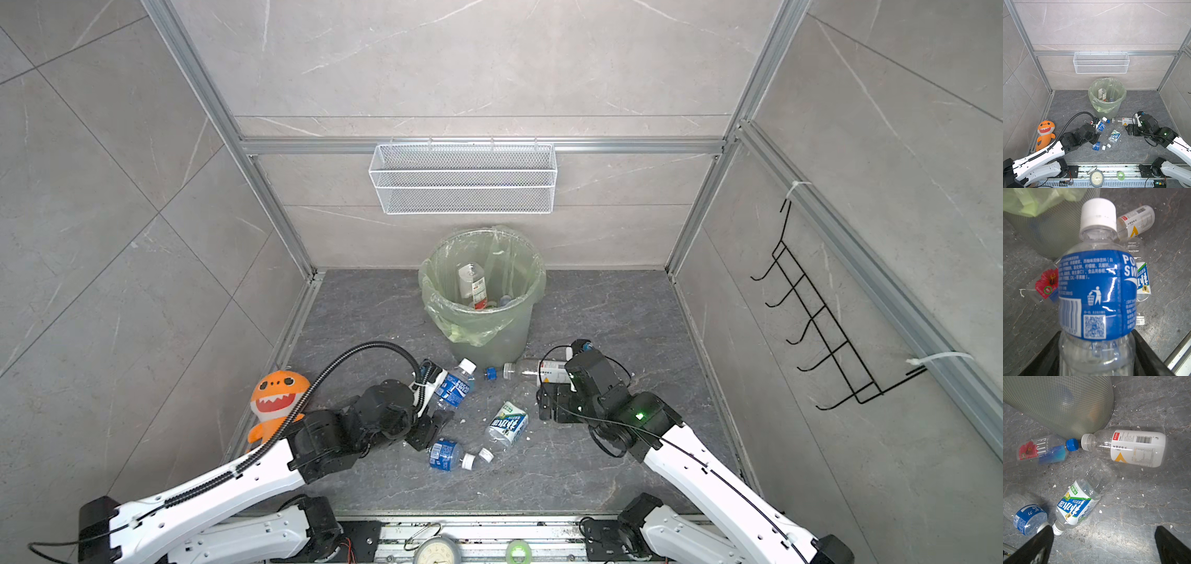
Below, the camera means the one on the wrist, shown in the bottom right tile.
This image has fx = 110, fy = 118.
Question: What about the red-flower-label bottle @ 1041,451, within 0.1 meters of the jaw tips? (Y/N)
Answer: N

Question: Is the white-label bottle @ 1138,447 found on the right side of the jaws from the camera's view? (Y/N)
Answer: Y

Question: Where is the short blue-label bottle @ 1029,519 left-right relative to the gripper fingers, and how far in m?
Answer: left by 0.190 meters

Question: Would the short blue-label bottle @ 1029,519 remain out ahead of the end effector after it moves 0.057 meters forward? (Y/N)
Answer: Y

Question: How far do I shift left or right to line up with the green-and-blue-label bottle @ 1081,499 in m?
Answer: left by 0.053 meters

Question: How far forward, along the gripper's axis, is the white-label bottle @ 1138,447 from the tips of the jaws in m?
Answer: ~0.135 meters

